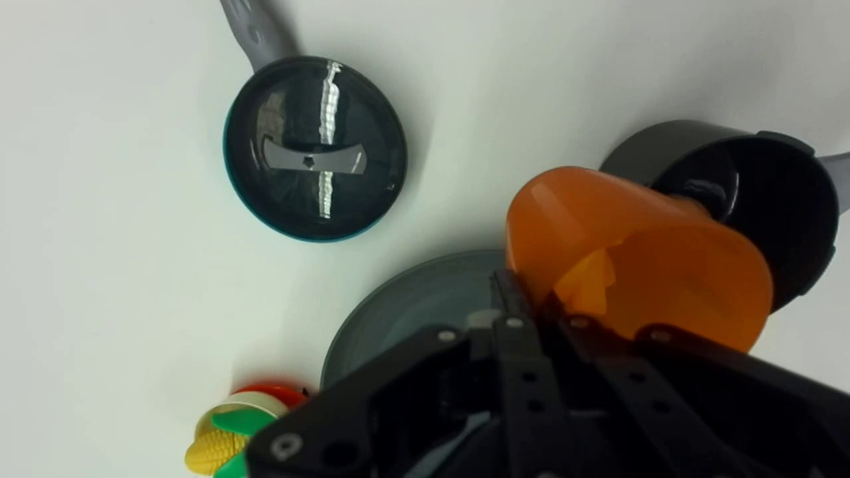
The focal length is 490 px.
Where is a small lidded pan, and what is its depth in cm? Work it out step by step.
Pixel: (315, 150)
Edge pixels: (227, 121), (398, 119)
Size in the image = √((398 - 227)² + (121 - 119)²) = 171 px
Real size ≈ 10.8 cm
Depth = focal length · real size / size in the image = 490 · 10.8 / 171 = 30.9 cm
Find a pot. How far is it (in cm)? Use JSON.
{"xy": [790, 219], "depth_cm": 26.8}
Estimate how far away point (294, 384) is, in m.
0.405
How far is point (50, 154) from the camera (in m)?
0.338
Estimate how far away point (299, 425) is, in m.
0.091
